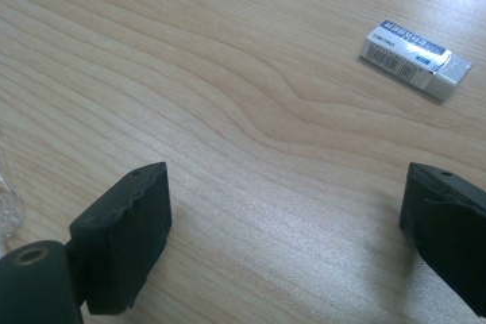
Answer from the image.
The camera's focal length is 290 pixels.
Measured end to end, the small eraser at 412,57 is approximately 43 mm.
Edge to edge, the small eraser at 412,57 spans 19 mm.
